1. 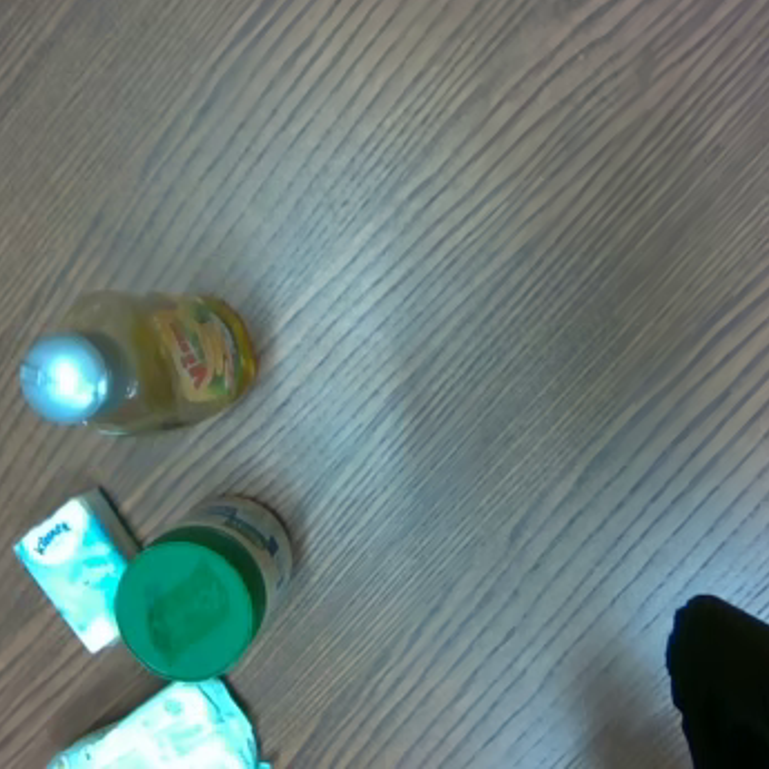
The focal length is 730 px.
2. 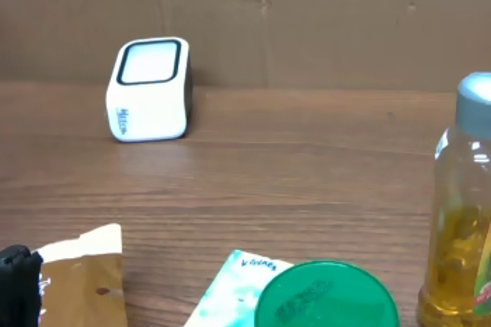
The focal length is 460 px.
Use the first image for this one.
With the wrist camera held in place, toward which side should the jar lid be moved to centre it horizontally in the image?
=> right
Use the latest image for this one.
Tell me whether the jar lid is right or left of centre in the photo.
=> right
